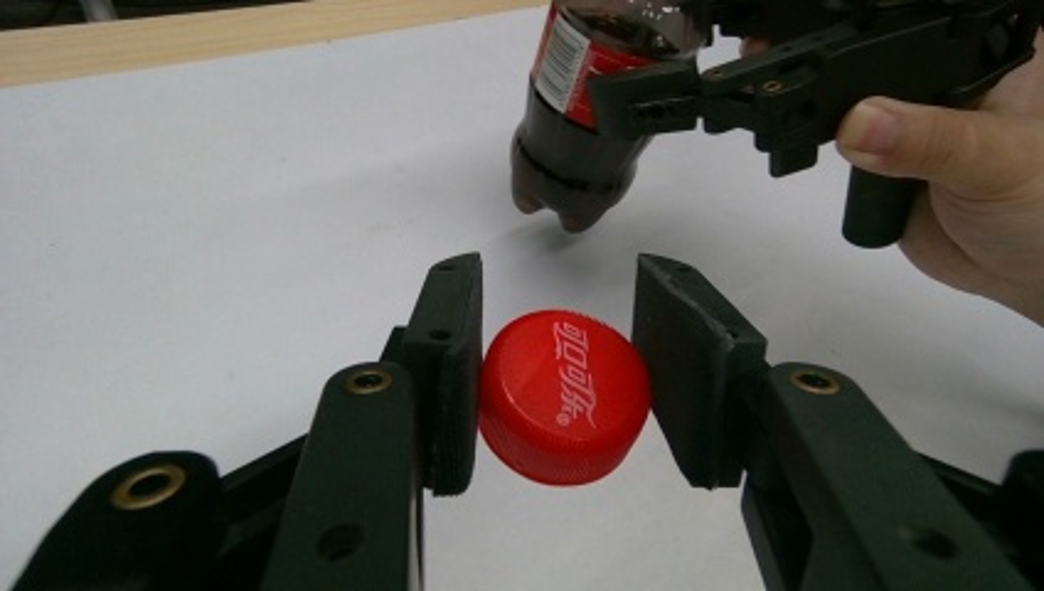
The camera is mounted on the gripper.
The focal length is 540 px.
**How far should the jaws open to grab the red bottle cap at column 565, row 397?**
2.8 cm

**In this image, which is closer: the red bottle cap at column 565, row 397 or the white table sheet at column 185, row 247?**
The red bottle cap

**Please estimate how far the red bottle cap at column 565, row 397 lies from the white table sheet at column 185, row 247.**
23.8 cm

